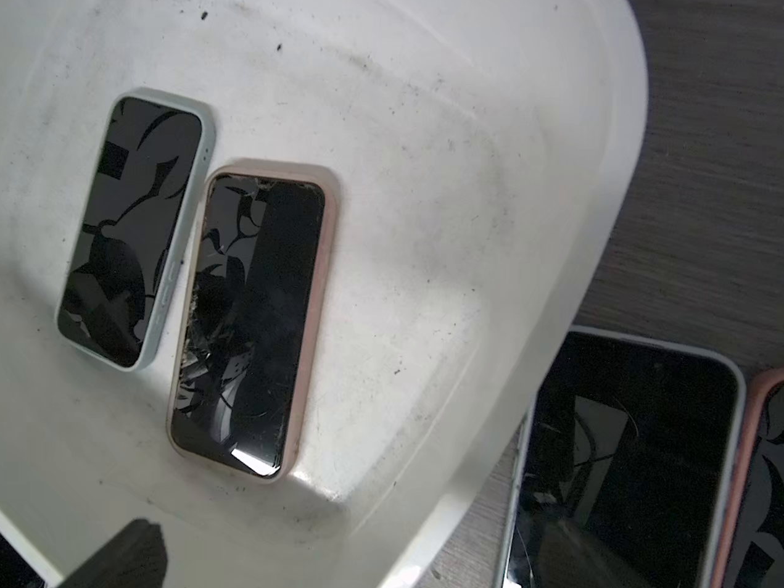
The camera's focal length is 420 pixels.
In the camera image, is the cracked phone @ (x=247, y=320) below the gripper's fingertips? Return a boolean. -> False.
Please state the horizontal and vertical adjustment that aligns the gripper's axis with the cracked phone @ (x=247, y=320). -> Move the gripper 2.6 inches to the left and 0.8 inches down.
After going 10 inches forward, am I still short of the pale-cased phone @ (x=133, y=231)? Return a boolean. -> False
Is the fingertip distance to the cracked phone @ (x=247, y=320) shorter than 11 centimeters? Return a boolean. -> False
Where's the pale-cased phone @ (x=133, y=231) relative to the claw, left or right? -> Looks like left.
